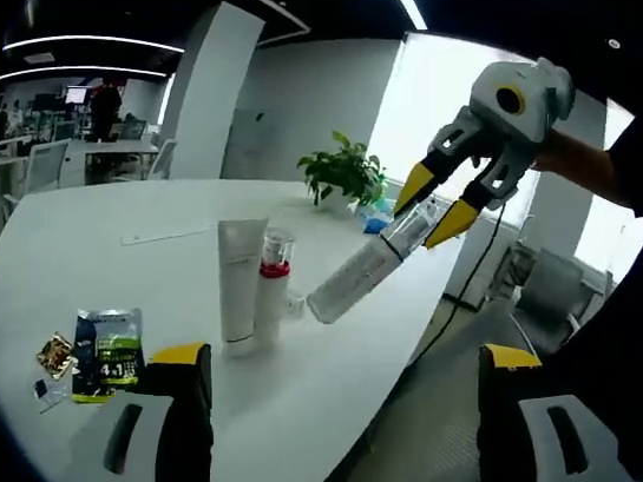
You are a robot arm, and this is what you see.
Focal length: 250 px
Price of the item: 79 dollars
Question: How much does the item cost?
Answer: 79 dollars

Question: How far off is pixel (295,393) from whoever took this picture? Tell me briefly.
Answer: Roughly 26.6 cm from the viewpoint.

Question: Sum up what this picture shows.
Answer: A hand-held gripper with yellow tips holds a bottle over a white table with other containers and packets on it, in an office-like room.

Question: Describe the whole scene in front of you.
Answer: A white table in an office-like room holds a white tube, a bottle with a red band, some small packets and a leafy plant. On the right, a person's arm reaches in with a white gripper with yellow-tipped fingers, which is holding a whitish bottle with a clear end at an angle. Chairs, desks and bright windows are visible in the background.

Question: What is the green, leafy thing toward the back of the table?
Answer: A potted plant

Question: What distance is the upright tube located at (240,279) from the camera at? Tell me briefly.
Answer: 25.6 cm.

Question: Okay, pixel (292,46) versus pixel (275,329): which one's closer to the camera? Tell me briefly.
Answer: It looks like pixel (275,329) is nearer.

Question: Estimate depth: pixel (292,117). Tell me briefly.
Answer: I'd estimate 310.3 cm.

